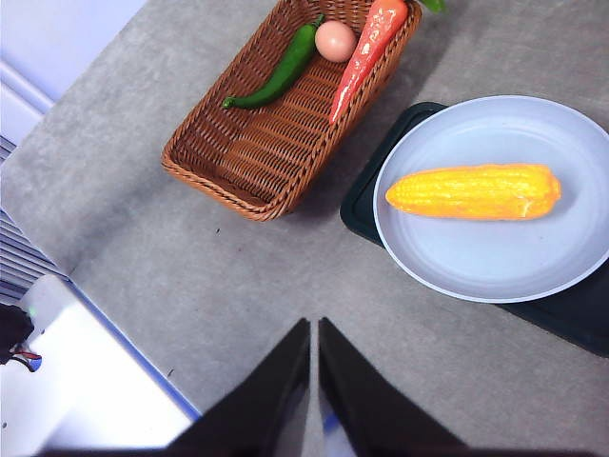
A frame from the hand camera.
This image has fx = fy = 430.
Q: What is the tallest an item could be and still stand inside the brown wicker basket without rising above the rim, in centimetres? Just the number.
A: 5
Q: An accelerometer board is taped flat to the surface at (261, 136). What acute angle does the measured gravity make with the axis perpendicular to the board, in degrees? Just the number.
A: 3
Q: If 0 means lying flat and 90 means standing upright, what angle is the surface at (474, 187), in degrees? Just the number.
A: 18
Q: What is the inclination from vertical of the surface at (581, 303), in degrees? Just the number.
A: 89
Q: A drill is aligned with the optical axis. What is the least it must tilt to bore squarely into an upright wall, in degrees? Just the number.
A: 55
